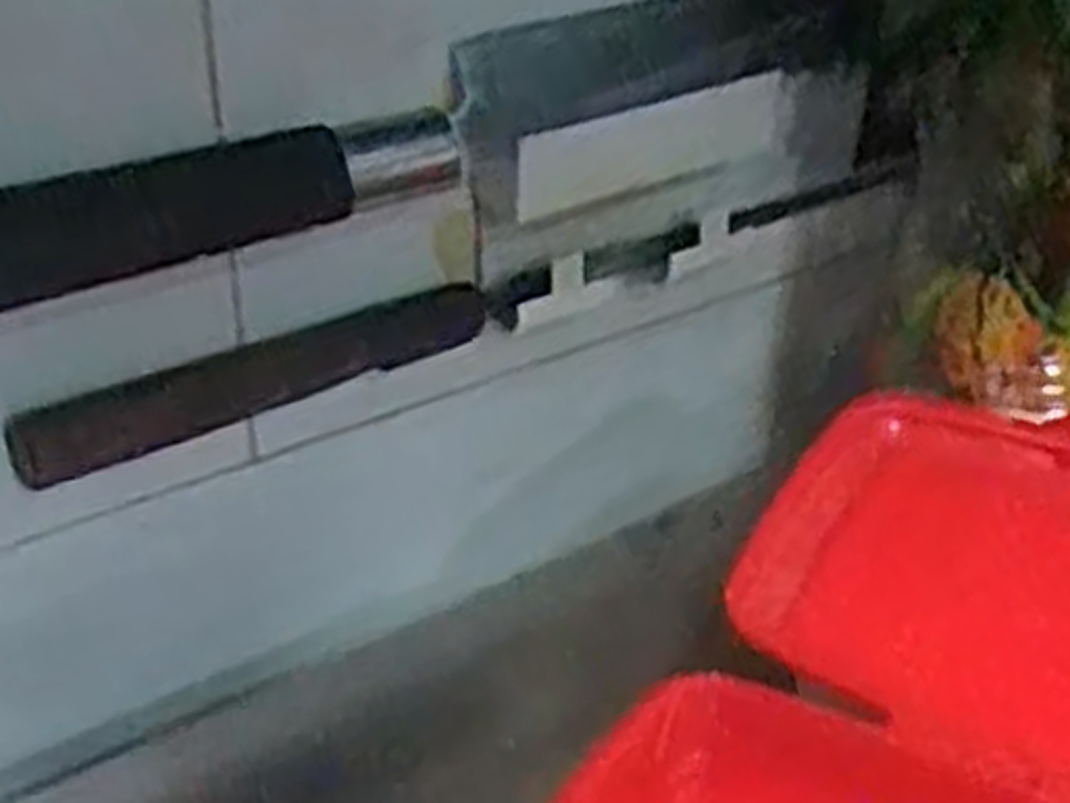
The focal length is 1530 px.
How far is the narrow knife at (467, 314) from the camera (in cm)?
48.2
